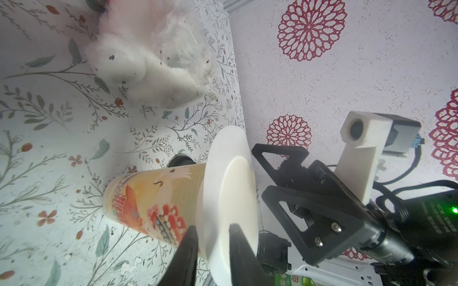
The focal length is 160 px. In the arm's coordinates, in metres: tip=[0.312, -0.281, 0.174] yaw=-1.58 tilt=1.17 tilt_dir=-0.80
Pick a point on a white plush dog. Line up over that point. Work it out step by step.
White plush dog: pixel (174, 57)
Spot straight below the gripper: (218, 232)
Offset right in the picture ≈ 0.008 m, ignoring height (the point only appears left of the landing spot because of the viewpoint)
Offset up in the picture ≈ 0.144 m
Picture right, in the arm's axes = (cos(yaw), sin(yaw)) = (cos(-1.58), sin(-1.58)) = (-0.009, -1.000)
Picture up, in the arm's axes = (-sin(yaw), cos(yaw)) = (1.000, -0.009)
Move = offset right × picture right + offset up × picture up = 0.008 × (-0.009, -1.000) + 0.144 × (1.000, -0.009) = (0.144, -0.009) m
Target = tip + move = (0.312, -0.281) + (0.144, -0.009) = (0.456, -0.290) m
Distance to move = √(0.144² + (-0.009)²) = 0.144 m
Lined up before the move (within 0.02 m)? 0.144 ≥ 0.02, so no
